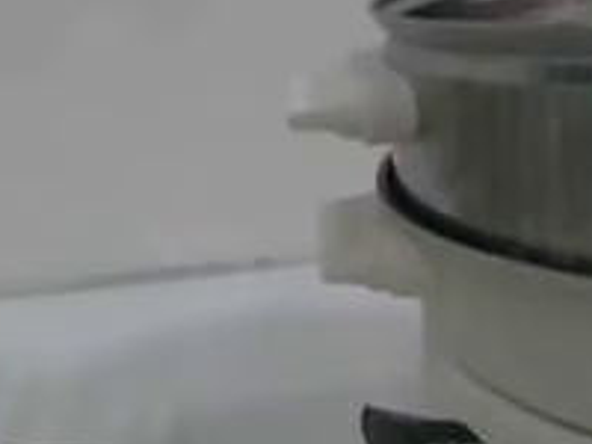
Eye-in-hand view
| camera depth of point (244, 333) (inches) | 25 |
| point (507, 202) depth (from camera) (inches) | 12 |
| distance from camera to point (48, 13) (inches) | 27 |
| closer to viewer point (131, 291) vs point (572, 303) | point (572, 303) |
| camera-to-point (356, 19) distance (inches) | 27 |
| viewer distance to point (445, 93) (inches) | 12 |
